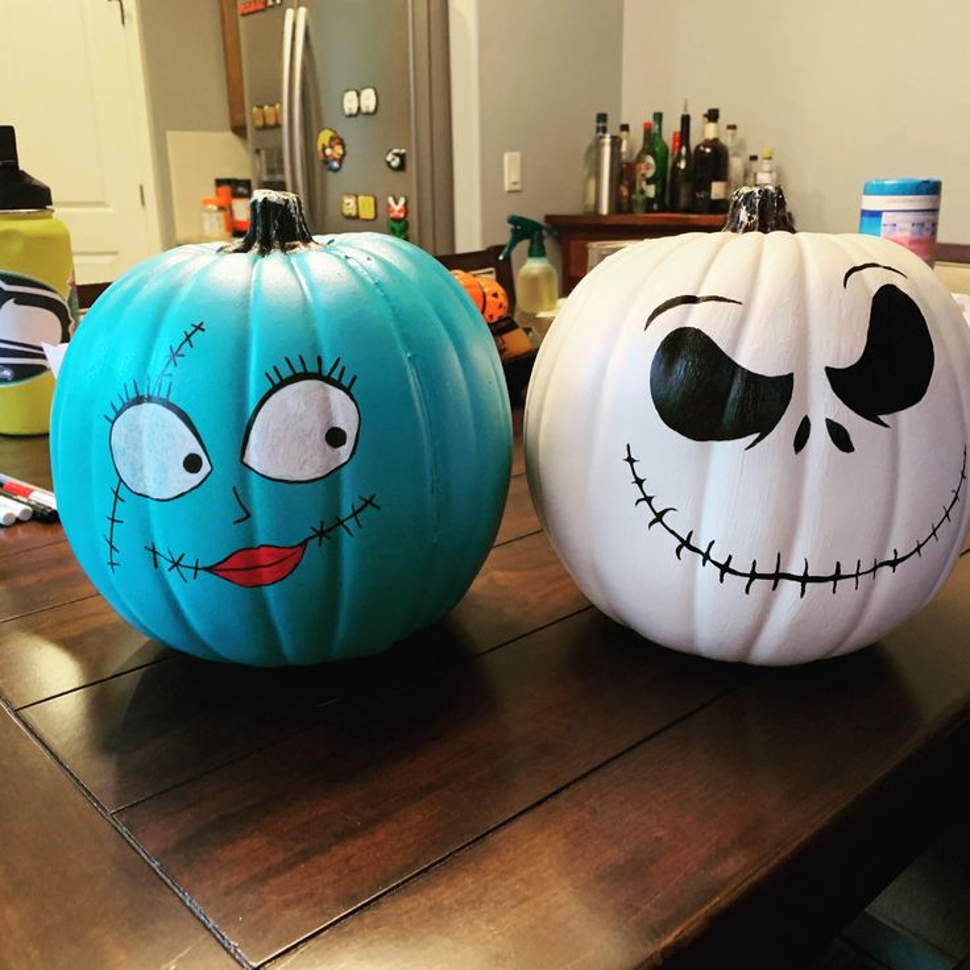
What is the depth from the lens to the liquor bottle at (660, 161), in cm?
323.4
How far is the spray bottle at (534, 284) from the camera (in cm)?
162.5
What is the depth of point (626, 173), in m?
3.301
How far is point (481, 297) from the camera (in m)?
1.231
